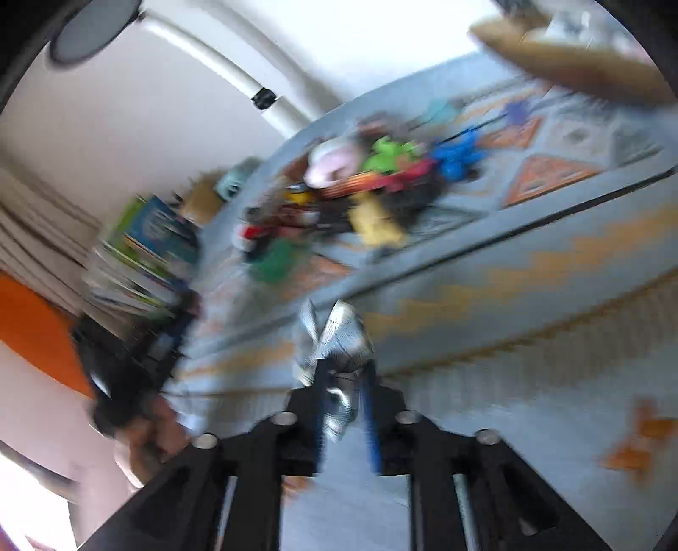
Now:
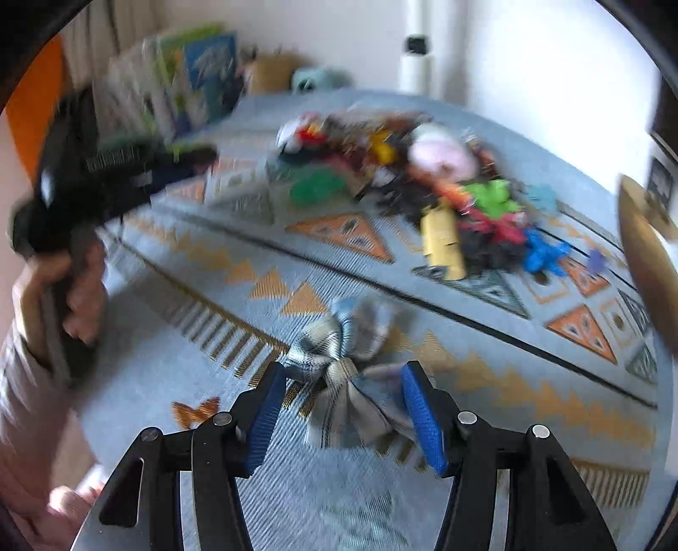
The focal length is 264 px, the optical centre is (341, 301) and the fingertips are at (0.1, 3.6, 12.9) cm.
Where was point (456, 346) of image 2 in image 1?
[430, 293]
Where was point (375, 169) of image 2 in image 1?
[301, 216]
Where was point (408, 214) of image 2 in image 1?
[343, 226]
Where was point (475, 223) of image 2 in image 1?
[388, 187]
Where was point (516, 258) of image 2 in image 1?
[438, 182]
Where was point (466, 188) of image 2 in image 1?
[364, 170]
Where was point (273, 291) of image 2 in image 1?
[289, 353]
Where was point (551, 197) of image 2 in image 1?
[442, 106]
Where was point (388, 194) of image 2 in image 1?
[322, 224]
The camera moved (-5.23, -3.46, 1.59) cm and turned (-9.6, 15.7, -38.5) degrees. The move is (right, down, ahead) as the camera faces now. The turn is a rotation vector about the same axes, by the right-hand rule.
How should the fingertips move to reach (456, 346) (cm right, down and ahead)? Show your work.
In image 1: (430, 293)
Lens distortion: small
With the camera's turn undone = (430, 293) rotated by (9.6, -15.7, 38.5) degrees = (360, 285)
Parallax in x = 360 - 456 = -96 px
Pixels from centre = 360 - 341 = 19 px
Depth = (focal length * move right - pixels from centre * move ahead) / parallax = (264 * (-5.23) - 19 * 1.59) / (-96) = (-1380.72 - 30.21) / (-96) = -1410.93 / (-96) = 14.7 cm
Right of the camera: about 6.9 cm
Down from the camera: about 2.7 cm
Offset = (right, down, depth) - fingertips = (6.9, 2.7, 14.7) - (0.1, 3.6, 12.9) = (6.8, -0.9, 1.8) cm
Between the fingers? no
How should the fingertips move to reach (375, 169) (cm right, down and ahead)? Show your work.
In image 1: (301, 216)
Lens distortion: noticeable, but triangulation still works here
With the camera's turn undone = (301, 216) rotated by (9.6, -15.7, 38.5) degrees = (310, 128)
Parallax in x = 310 - 375 = -65 px
Pixels from centre = 310 - 341 = -31 px
Depth = (focal length * move right - pixels from centre * move ahead) / parallax = (264 * (-5.23) - (-31) * 1.59) / (-65) = (-1380.72 - (-49.29)) / (-65) = -1331.43 / (-65) = 20.5 cm
Right of the camera: about 2.9 cm
Down from the camera: about -11.3 cm
Offset = (right, down, depth) - fingertips = (2.9, -11.3, 20.5) - (0.1, 3.6, 12.9) = (2.8, -14.9, 7.6) cm
Between the fingers? no
